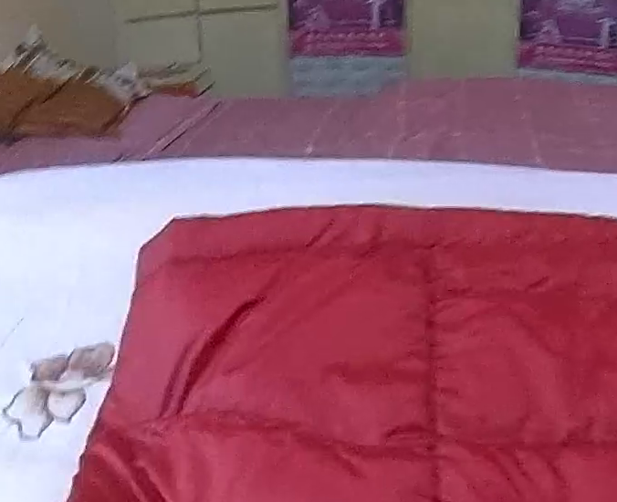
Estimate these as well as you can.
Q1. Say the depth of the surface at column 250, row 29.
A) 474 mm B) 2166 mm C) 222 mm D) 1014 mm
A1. B) 2166 mm

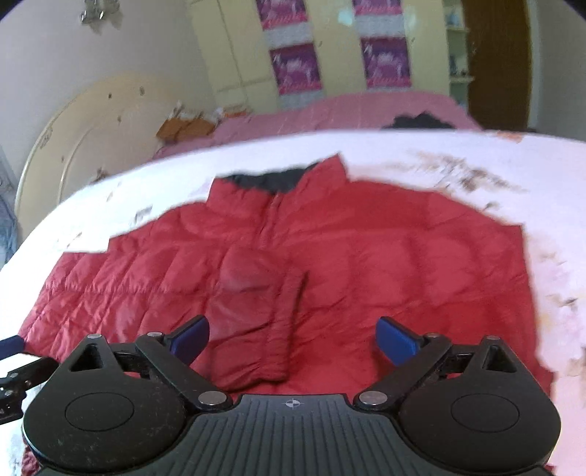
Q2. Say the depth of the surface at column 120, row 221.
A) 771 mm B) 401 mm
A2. B) 401 mm

